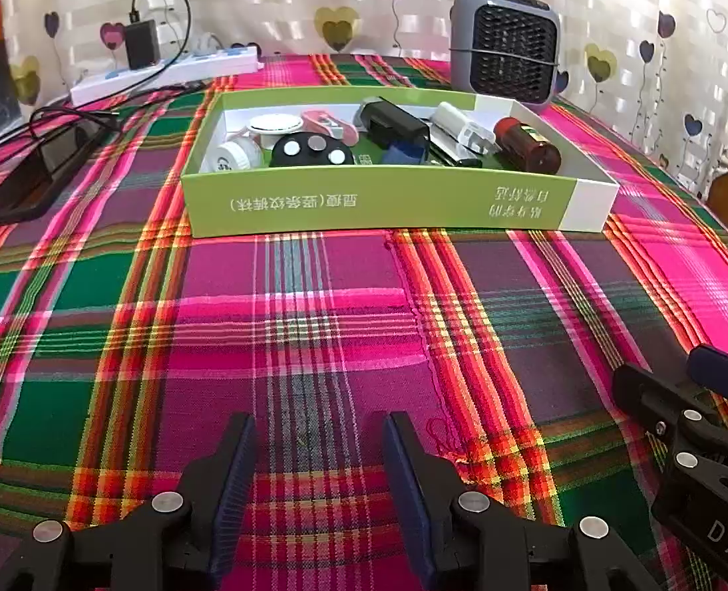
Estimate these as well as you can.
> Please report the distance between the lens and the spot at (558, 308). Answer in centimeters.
17.5 centimeters
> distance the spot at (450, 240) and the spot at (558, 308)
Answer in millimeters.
63 millimeters
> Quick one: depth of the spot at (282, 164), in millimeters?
215 millimeters
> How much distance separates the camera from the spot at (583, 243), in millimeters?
216 millimeters
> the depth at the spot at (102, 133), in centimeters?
28.6 centimeters
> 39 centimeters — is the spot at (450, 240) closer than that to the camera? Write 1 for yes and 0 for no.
1
